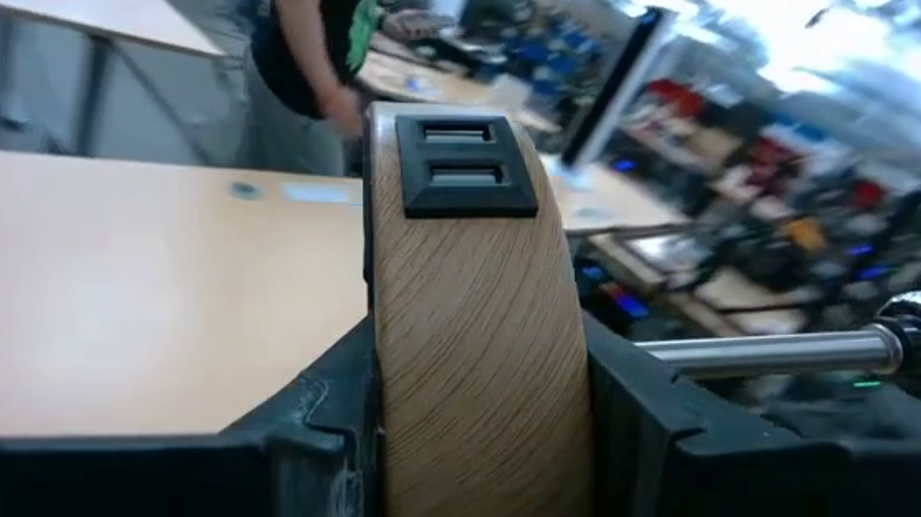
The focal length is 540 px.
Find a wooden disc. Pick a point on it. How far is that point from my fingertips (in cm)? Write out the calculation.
Where the fingertips would meet: pixel (482, 332), depth: about 11.0 cm
Wooden disc: pixel (482, 343), depth: about 8.3 cm
Ahead = object depth - fingertip depth = 8.3 - 11.0 = -2.7 cm
Right of the fingertips: about -0.2 cm
Down from the fingertips: about -0.3 cm
Distance = sqrt(ahead^2 + right^2 + down^2) = sqrt((-2.7)^2 + (-0.2)^2 + (-0.3)^2) = 2.7 cm
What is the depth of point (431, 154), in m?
0.104
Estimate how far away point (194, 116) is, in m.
3.145
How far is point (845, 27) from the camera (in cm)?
416.5
